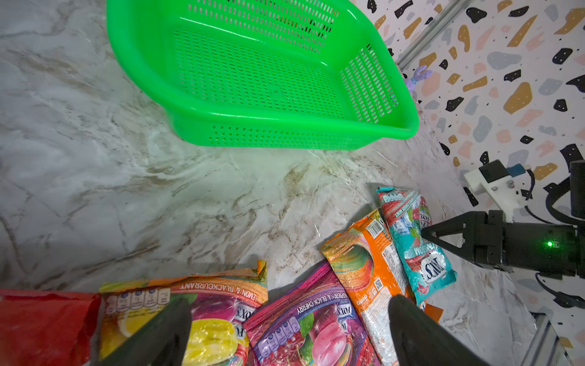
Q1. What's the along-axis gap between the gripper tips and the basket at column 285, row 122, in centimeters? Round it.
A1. 13 centimeters

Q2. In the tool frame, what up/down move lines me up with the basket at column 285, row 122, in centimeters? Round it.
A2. 5 centimeters up

